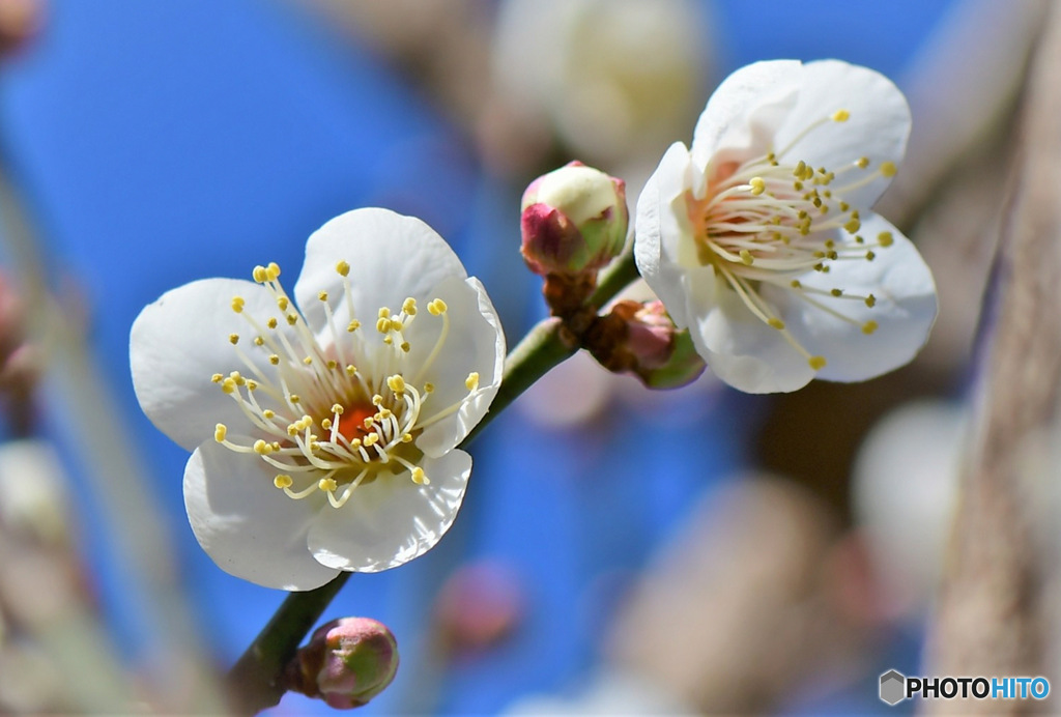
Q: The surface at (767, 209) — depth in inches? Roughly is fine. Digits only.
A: 4
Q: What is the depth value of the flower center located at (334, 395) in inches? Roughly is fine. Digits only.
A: 4
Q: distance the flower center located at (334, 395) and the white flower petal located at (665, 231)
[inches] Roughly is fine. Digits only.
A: 1
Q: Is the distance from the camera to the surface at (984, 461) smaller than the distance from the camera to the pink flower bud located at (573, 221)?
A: no
